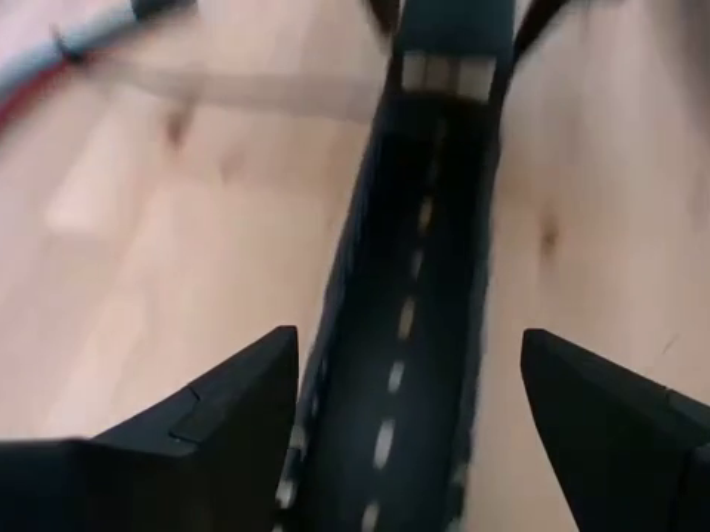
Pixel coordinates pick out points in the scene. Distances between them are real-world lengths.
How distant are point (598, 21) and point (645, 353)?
209 millimetres

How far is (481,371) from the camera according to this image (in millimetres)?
184

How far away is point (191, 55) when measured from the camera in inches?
10.95

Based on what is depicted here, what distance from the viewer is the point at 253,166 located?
0.779ft

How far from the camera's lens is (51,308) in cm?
20.5

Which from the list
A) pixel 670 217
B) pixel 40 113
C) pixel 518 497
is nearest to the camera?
pixel 518 497

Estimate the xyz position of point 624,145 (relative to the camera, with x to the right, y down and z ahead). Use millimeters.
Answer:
(136, -61, 236)

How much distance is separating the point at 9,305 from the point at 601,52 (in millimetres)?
326

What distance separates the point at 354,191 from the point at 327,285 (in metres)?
0.050

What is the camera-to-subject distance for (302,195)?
22.8 cm

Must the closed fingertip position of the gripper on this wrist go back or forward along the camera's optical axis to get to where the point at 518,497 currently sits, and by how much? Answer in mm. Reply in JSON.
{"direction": "forward", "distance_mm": 55}

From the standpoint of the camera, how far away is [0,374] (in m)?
0.192

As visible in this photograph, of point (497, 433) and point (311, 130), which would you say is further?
point (311, 130)

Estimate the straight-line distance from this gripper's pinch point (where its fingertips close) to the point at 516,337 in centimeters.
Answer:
9.7

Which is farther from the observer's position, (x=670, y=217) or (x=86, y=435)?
(x=670, y=217)

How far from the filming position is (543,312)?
7.70 inches

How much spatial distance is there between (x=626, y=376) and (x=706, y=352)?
142 millimetres

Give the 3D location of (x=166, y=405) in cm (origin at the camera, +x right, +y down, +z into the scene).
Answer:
(-2.7, 2.0, 7.0)

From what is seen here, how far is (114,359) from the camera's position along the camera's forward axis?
0.193 metres

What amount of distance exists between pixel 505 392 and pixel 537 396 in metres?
0.090

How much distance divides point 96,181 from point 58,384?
0.329 ft

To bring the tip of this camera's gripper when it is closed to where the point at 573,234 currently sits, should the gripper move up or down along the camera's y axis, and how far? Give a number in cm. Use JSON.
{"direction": "up", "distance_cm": 3.5}

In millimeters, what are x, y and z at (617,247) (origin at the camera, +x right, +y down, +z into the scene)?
(117, -8, 209)

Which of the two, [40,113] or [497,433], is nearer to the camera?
[497,433]

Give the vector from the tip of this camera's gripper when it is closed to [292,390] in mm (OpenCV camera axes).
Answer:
(-27, 5, -13)

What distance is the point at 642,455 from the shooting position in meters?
0.065

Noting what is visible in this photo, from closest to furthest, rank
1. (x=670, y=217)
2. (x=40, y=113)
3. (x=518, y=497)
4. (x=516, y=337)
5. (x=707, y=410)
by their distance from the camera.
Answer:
1. (x=707, y=410)
2. (x=518, y=497)
3. (x=516, y=337)
4. (x=670, y=217)
5. (x=40, y=113)
